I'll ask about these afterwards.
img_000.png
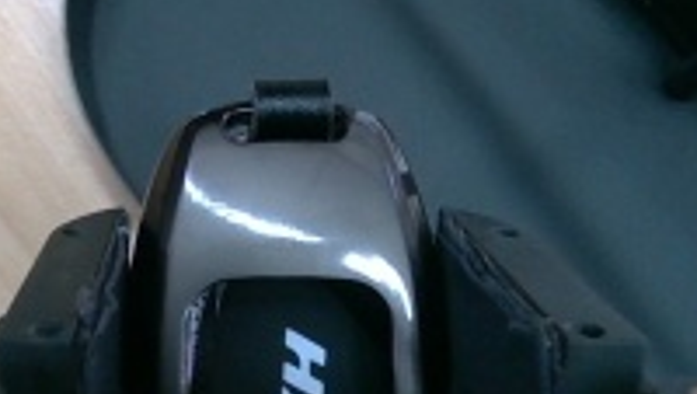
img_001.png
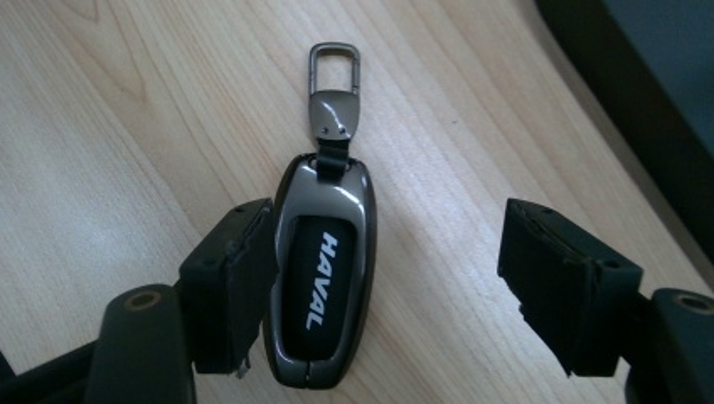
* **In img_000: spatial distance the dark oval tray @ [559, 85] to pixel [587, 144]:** 0.019m.
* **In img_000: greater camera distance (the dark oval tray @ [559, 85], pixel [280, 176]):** The dark oval tray @ [559, 85].
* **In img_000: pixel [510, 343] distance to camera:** 0.076m.
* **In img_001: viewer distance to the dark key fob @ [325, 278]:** 0.136m.
